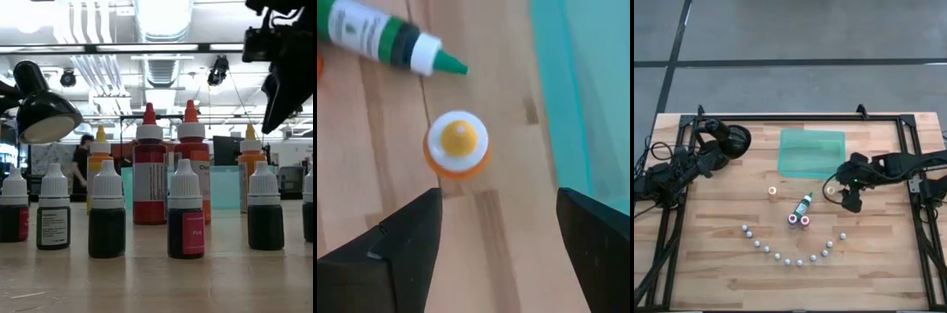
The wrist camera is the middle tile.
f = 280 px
What is the two-direction offset between the gripper axis and the orange bottle seen at (457,144), in cm?
=> left 2.0 and up 1.8
State whether the green bottle seen at (376,32) appears left or right of the gripper.
=> left
Determine the axial distance between the fingertips and the green bottle seen at (376,32). (Unit: cm)
=> 10.9
How much do I need to move up or down, in my own frame, to center the gripper on the green bottle seen at (376,32), in cm?
=> up 6.7
Say the depth of the orange bottle seen at (457,144). (Unit: cm)
=> 12.0
